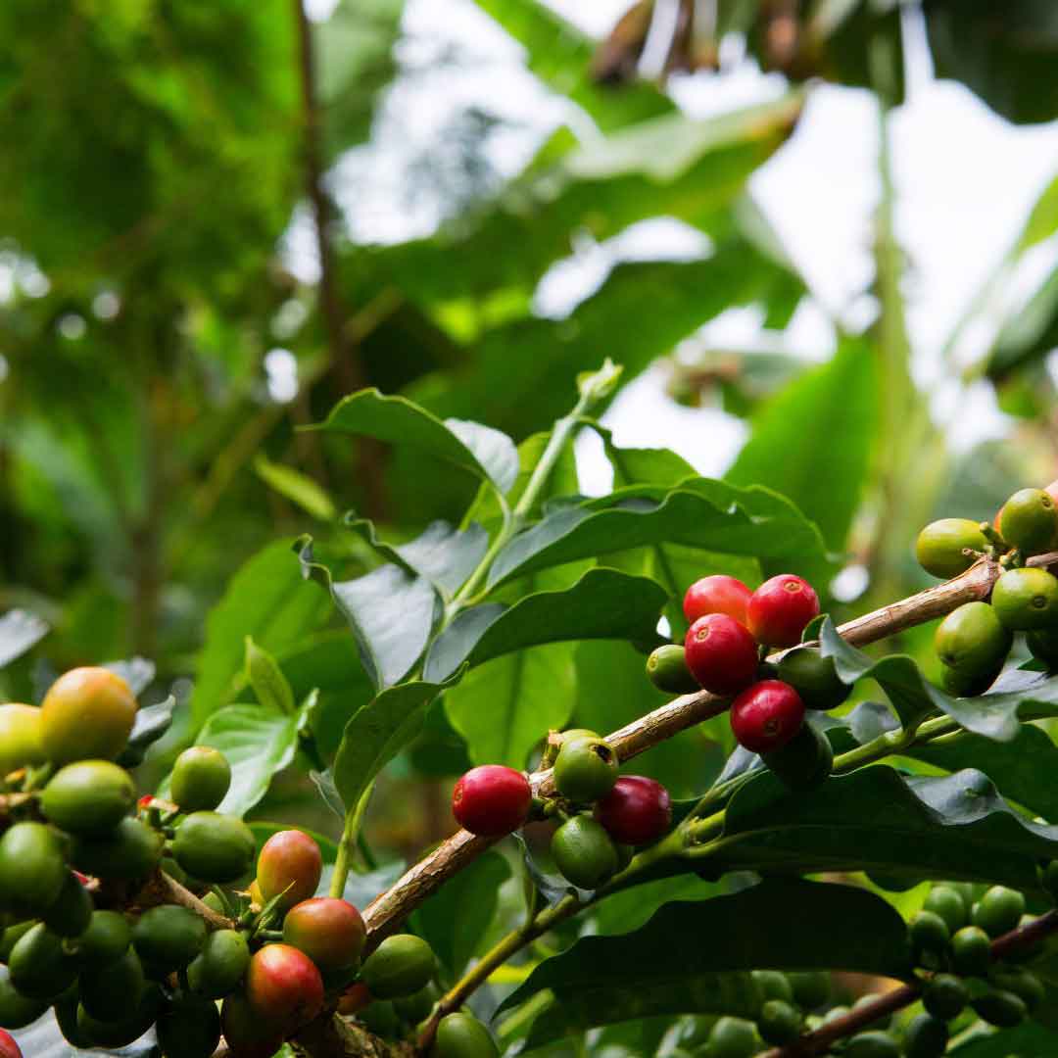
**Determine the physical width of the coffee cherry seen at (87,715).**
That'd be about 14mm.

**Could a parallel gripper set to 23mm close around the green coffee cherry seen at (88,796)? (Y/N)**
Y.

**depth from camera for the red coffee cherry seen at (289,868)**
The red coffee cherry seen at (289,868) sits about 316mm away.

**open gripper how much for the red coffee cherry seen at (289,868)?**
roughly 11mm

**What distance separates the brown branch seen at (655,733) from the camera?**
Depth: 322mm.

